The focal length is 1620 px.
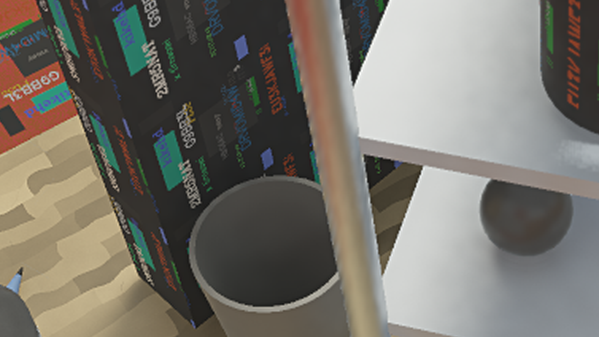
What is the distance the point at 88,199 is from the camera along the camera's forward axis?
3.205 feet

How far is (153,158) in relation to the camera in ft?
2.614

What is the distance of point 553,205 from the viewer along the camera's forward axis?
0.710m

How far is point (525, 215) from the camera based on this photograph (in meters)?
0.707

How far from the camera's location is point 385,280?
2.430ft
